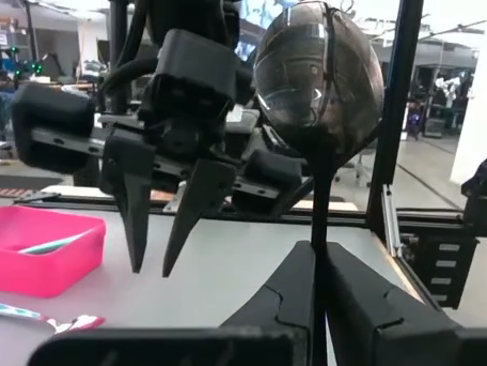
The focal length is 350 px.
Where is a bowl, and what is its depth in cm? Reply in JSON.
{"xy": [316, 75], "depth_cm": 9.3}
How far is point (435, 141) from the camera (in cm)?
540.7
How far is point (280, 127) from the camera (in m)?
0.098
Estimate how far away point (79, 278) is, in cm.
48.7
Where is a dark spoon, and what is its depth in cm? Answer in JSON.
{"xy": [316, 97], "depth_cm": 9.3}
